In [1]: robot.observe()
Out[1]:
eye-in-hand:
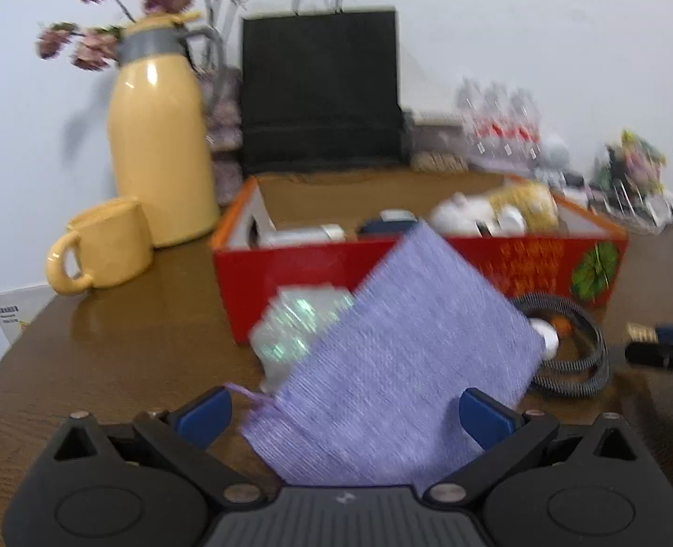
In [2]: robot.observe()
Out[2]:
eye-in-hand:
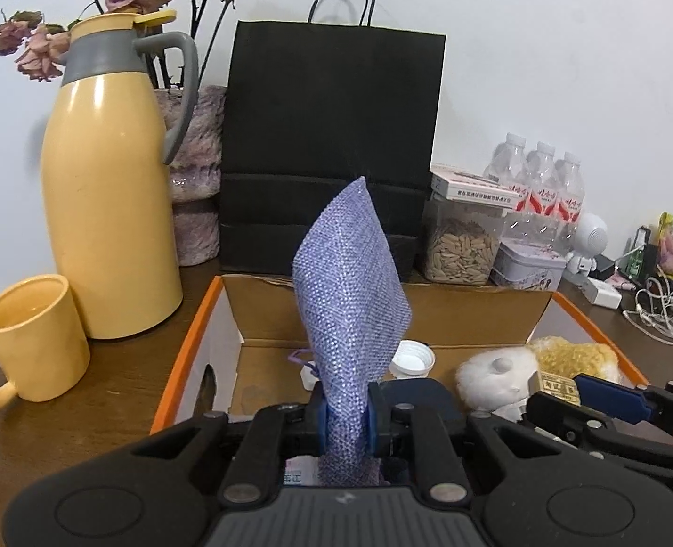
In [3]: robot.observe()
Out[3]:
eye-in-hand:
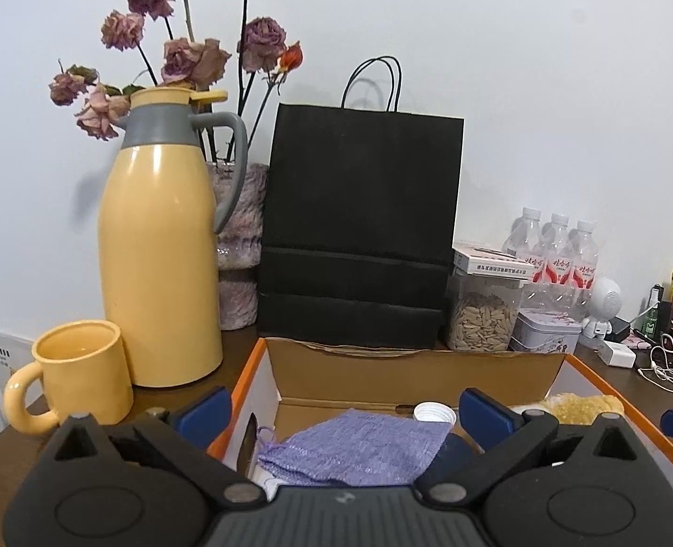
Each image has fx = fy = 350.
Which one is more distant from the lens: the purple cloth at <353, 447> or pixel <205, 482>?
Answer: the purple cloth at <353, 447>
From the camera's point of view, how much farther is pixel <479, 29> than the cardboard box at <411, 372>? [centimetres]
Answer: 15.2 centimeters
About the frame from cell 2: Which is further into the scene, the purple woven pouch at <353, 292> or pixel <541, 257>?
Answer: pixel <541, 257>
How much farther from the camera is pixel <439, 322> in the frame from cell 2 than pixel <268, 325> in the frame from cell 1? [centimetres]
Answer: 13.9 centimeters
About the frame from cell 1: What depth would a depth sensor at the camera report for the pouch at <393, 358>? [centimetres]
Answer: 15.1 centimeters
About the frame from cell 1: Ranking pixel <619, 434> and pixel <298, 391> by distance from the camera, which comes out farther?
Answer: pixel <298, 391>
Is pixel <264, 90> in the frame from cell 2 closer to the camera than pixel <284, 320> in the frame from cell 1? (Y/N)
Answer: N
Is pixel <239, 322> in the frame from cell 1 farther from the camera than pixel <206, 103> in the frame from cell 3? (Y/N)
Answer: N
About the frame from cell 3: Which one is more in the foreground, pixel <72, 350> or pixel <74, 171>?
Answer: pixel <72, 350>
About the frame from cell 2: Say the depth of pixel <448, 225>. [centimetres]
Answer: 43.4 centimeters
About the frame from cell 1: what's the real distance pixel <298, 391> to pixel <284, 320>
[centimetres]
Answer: 4.2 centimeters
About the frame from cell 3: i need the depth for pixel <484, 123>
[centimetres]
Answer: 51.6 centimeters
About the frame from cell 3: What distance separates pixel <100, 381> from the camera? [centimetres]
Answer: 24.1 centimeters
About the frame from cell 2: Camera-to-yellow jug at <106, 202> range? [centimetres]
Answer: 25.0 centimeters
